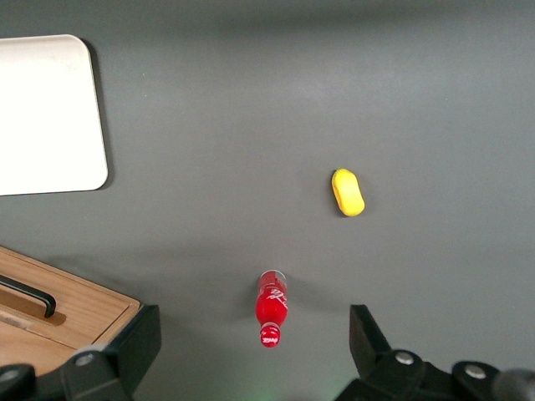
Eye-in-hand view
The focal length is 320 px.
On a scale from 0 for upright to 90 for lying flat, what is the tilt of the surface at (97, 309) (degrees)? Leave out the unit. 2
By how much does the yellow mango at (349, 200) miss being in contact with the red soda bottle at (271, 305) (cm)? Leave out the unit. 16.3
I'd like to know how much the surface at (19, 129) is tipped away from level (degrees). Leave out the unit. 0
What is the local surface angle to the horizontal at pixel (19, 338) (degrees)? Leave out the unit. 61
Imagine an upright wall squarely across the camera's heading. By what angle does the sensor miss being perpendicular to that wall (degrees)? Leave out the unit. 10
